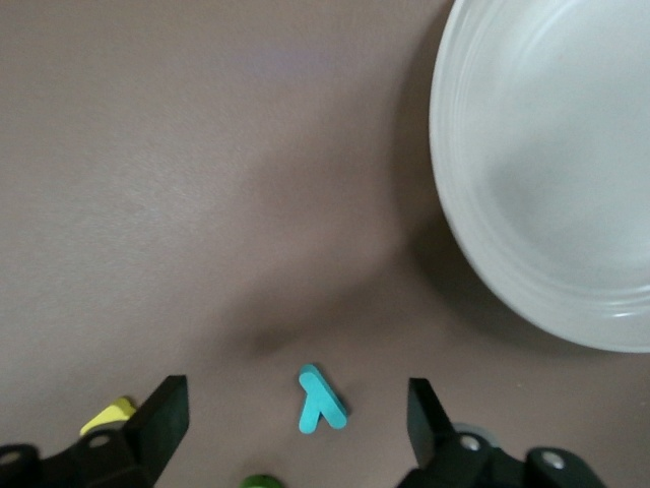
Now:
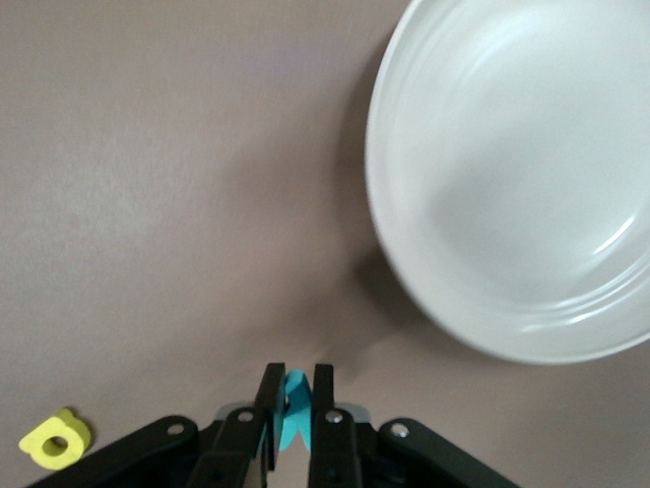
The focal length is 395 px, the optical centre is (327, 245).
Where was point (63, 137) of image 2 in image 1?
[119, 124]
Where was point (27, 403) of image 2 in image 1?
[87, 392]
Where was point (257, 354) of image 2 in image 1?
[313, 344]
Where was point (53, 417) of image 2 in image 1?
[111, 405]
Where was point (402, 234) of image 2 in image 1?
[468, 212]
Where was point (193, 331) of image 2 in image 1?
[247, 320]
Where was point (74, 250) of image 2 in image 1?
[130, 238]
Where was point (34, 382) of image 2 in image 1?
[93, 371]
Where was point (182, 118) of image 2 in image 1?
[235, 99]
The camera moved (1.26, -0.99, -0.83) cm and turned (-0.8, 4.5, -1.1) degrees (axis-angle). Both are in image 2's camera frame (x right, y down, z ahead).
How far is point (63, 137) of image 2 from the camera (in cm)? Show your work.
Same point in image 1: (119, 124)
Lens distortion: small
Corrected for the turn = (119, 124) rotated by (0.8, -4.5, 1.1) degrees = (79, 108)
Parallax in y = 108 - 137 = -29 px
Pixels from centre = 108 - 245 = -137 px
Depth = (focal length · move down - pixels from centre · move ahead) / parallax = (395 · (-0.99) - (-137) · (-0.83)) / (-29) = (-391.05 - 113.71) / (-29) = -504.76 / (-29) = 17.4 cm
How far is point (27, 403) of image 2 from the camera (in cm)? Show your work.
Same point in image 1: (87, 392)
Lens distortion: small
Corrected for the turn = (87, 392) rotated by (0.8, -4.5, 1.1) degrees = (41, 388)
Parallax in y = 388 - 403 = -15 px
Pixels from centre = 388 - 245 = 143 px
Depth = (focal length · move down - pixels from centre · move ahead) / parallax = (395 · (-0.99) - 143 · (-0.83)) / (-15) = (-391.05 - (-118.69)) / (-15) = -272.36 / (-15) = 18.2 cm
